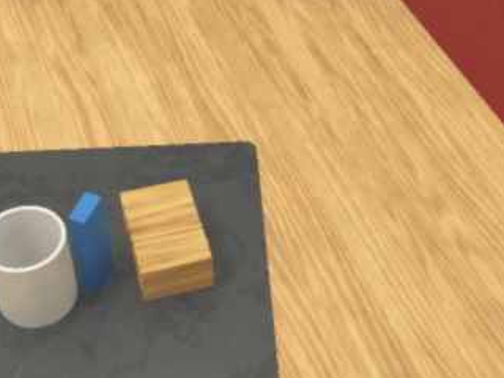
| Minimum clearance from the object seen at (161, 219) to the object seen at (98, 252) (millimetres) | 24 |
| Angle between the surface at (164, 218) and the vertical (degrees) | 90 |
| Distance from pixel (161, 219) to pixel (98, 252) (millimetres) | 82 |
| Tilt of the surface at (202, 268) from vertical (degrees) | 1 |
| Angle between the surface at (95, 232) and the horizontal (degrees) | 90 |
